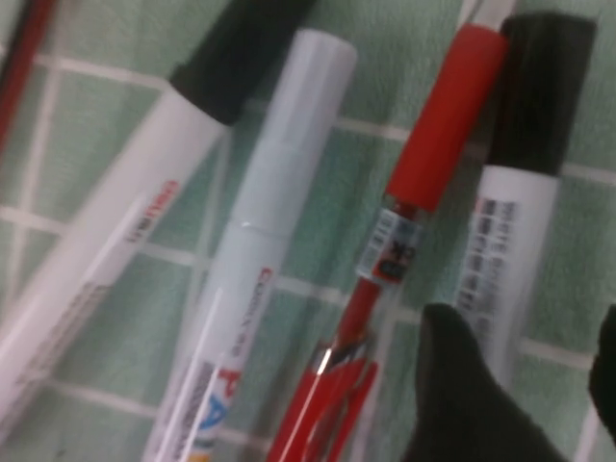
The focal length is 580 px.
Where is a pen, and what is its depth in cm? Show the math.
Location: (204, 98)
Edge pixels: (100, 181), (158, 221)
Size in the image = √((158 - 100)² + (221 - 181)²) = 70 px
Real size ≈ 1.7 cm
Distance from the camera = focal length · real size / size in the image = 580 · 1.7 / 70 = 14.1 cm
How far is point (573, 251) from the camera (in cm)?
14.1
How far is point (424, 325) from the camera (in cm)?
10.8
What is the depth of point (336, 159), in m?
0.15
